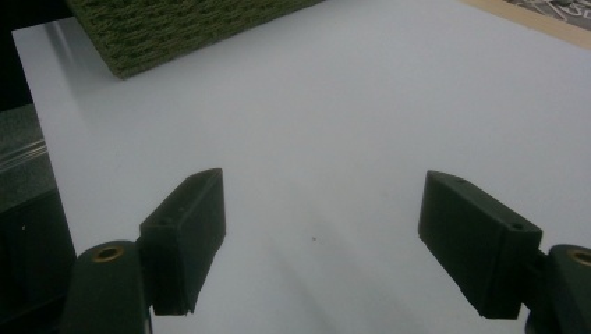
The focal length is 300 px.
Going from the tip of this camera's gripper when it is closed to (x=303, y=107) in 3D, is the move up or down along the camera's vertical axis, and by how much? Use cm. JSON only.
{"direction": "up", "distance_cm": 6.1}

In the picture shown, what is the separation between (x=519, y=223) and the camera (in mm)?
69

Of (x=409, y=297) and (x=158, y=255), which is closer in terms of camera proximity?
(x=158, y=255)

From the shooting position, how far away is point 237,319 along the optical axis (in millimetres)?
173

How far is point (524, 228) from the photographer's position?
67 mm

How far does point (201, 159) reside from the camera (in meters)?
0.247

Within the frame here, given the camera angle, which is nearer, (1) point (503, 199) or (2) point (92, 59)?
(1) point (503, 199)

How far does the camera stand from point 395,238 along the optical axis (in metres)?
0.200

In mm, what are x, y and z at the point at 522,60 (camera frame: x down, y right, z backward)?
(-112, 239, -316)

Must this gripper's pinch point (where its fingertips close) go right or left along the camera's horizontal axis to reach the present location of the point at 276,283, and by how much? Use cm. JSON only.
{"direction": "left", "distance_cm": 2.0}

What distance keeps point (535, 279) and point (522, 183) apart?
195mm

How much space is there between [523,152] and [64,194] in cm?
36.0

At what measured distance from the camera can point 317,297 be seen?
0.179 m

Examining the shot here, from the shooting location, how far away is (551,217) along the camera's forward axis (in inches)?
8.08

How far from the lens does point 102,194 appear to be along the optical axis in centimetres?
23.0

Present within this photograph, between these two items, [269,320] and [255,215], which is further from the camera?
[255,215]

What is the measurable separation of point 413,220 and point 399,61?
0.189 metres

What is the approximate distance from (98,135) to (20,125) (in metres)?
1.169

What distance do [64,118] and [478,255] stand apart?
339 millimetres

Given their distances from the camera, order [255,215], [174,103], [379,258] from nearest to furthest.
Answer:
[379,258] < [255,215] < [174,103]

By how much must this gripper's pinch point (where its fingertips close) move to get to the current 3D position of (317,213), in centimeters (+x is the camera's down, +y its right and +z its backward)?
(2.6, 0.7, -10.1)

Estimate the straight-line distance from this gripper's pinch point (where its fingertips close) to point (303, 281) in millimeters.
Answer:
97

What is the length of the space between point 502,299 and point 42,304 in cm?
31.7

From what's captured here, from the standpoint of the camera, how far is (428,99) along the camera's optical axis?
0.283 metres

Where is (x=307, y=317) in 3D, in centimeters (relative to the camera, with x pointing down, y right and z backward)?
(8.6, 0.7, -17.2)

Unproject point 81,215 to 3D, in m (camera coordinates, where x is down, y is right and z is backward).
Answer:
(0.035, -0.156, -0.219)

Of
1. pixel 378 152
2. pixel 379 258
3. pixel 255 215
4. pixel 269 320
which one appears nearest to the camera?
pixel 269 320
